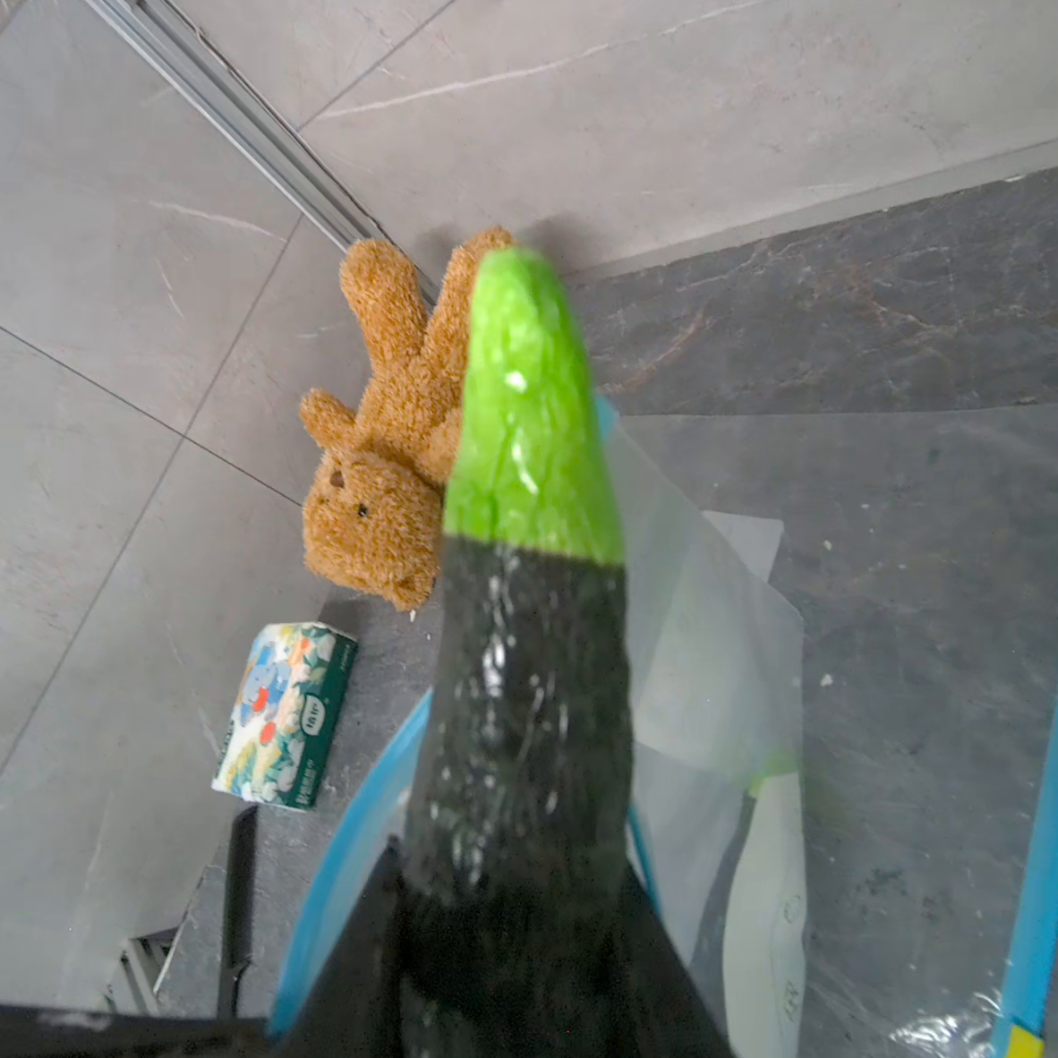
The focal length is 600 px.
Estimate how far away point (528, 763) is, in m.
0.067
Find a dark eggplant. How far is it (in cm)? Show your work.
Position in the image: (537, 645)
Opposite edges: (437, 657), (628, 660)
Size in the image = √((628 − 437)² + (660 − 657)²) = 191 px
True size ≈ 2.3 cm
Depth = focal length × true size ÷ size in the image = 600 × 2.3 ÷ 191 = 7.2 cm
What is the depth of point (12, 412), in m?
0.500
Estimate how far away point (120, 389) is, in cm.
55.0
